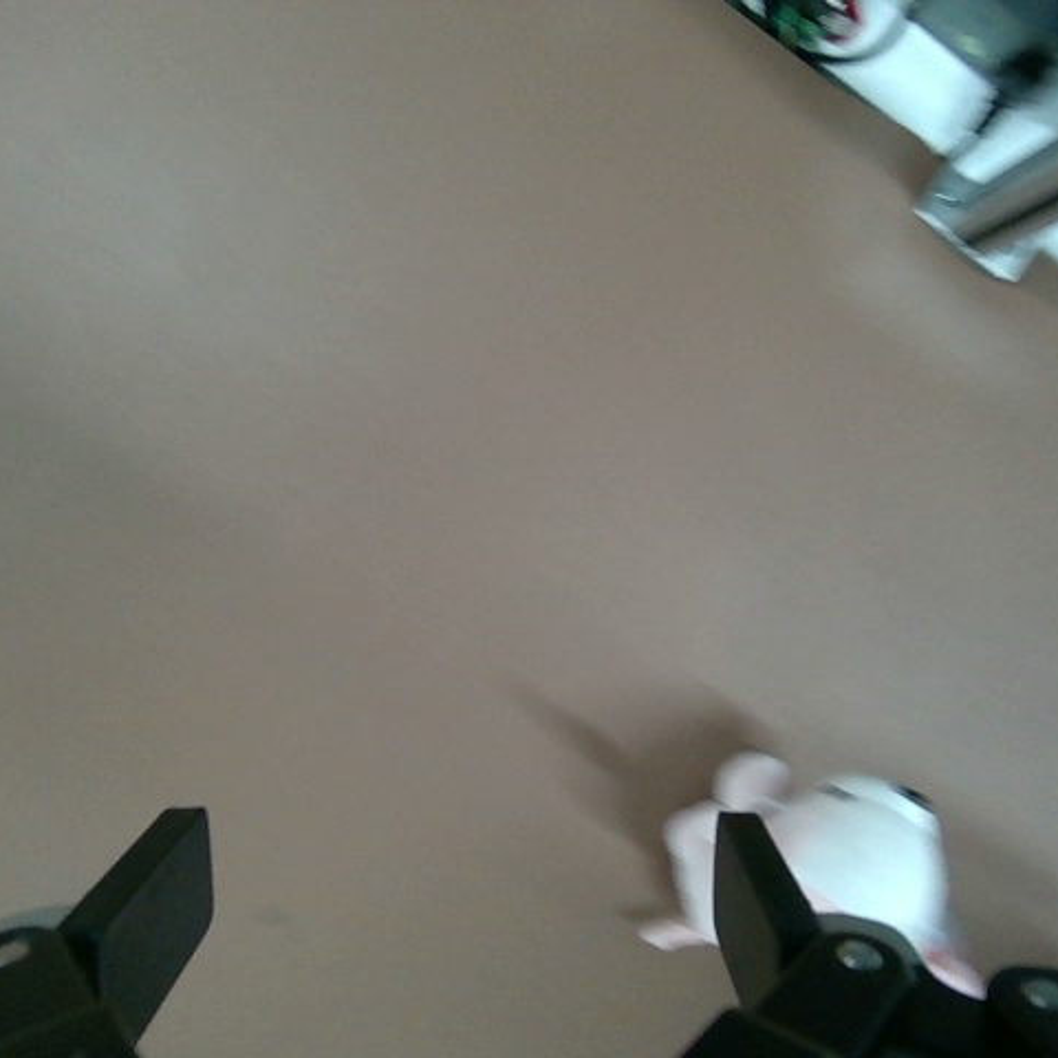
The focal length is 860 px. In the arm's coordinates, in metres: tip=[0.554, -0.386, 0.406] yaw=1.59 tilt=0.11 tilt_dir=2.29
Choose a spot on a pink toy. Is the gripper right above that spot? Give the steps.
Pink toy: pixel (858, 838)
Spot straight below the gripper: (449, 624)
Offset right in the image: about 0.204 m
Offset up in the image: about -0.099 m
Image right, in the arm's axes = (cos(yaw), sin(yaw)) = (cos(1.59), sin(1.59)) = (-0.019, 1.000)
Image up, in the arm's axes = (-sin(yaw), cos(yaw)) = (-1.000, -0.019)
Move = offset right * image right + offset up * image up = 0.204 * (-0.019, 1.000) + (-0.099) * (-1.000, -0.019) = (0.095, 0.206) m
Goal = tip + move = (0.554, -0.386) + (0.095, 0.206) = (0.649, -0.180) m
Length of the move = sqrt(0.095^2 + 0.206^2) = 0.227 m
Lined up (within 0.02 m)? 0.227 >= 0.02, so no
